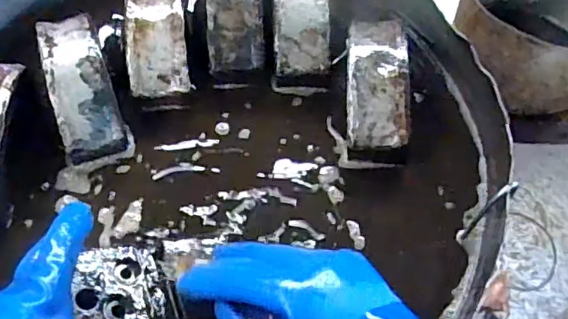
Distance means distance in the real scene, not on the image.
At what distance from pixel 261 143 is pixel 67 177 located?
0.664ft

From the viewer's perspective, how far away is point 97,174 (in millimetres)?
568

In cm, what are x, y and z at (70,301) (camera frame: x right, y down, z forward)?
(-15.7, 10.4, 40.6)

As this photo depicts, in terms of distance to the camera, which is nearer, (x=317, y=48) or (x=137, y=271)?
(x=137, y=271)

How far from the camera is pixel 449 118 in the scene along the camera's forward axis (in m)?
0.608

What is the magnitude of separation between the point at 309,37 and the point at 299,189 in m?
0.162

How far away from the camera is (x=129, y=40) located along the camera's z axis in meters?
0.582

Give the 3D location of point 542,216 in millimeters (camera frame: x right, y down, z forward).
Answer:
(418, 93, 913)

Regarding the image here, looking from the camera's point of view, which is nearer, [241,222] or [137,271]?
[137,271]

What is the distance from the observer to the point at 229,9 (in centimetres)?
60.4

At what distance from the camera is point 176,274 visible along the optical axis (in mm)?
465

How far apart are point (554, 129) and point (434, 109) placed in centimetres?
45.0

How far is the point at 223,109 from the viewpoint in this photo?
60.7cm

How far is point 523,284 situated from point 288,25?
0.559 m

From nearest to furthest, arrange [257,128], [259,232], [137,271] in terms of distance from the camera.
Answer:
[137,271], [259,232], [257,128]

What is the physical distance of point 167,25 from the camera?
59.0cm

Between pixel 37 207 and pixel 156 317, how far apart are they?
0.197m

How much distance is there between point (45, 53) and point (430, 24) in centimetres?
40.9

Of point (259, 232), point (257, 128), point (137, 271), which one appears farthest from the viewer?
point (257, 128)

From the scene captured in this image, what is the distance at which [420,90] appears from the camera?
2.059ft

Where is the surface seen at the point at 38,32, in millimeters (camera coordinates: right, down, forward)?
(-263, -136, 591)

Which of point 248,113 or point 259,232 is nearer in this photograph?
point 259,232

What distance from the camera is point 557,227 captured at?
906 mm
